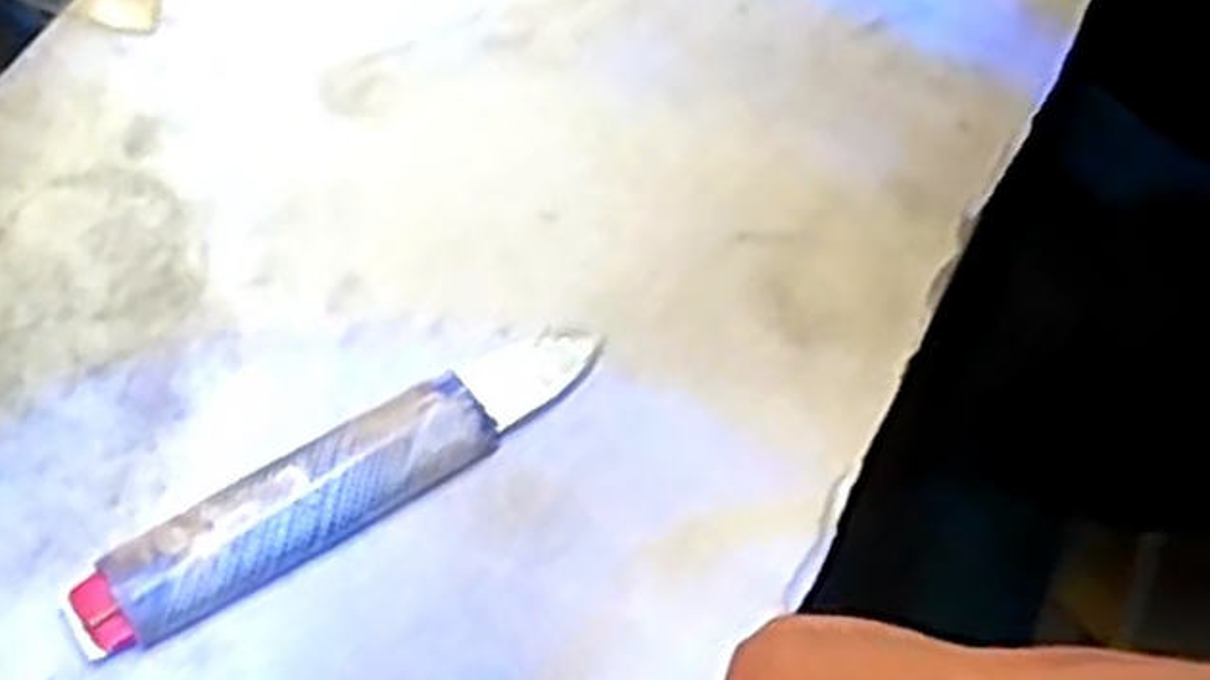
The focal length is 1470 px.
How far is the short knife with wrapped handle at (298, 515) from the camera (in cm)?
40.9
